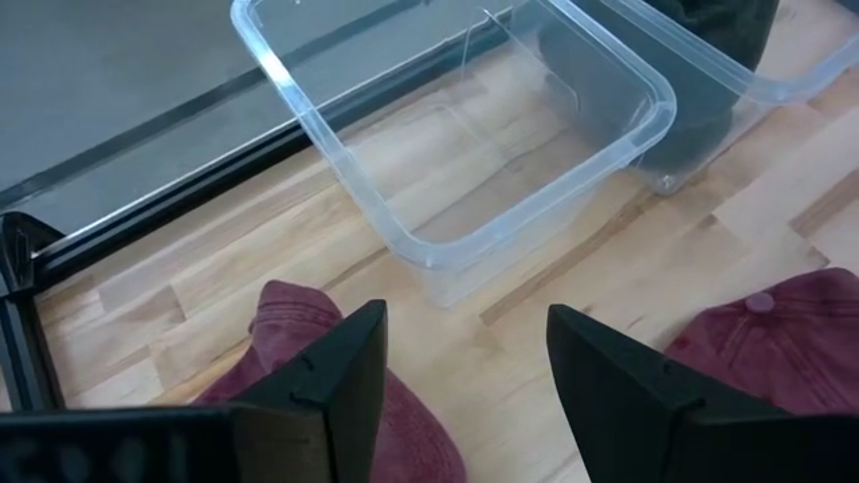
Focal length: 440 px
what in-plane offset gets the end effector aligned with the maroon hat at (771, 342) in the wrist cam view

Right by 231 mm / down by 115 mm

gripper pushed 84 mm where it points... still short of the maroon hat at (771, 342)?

Yep

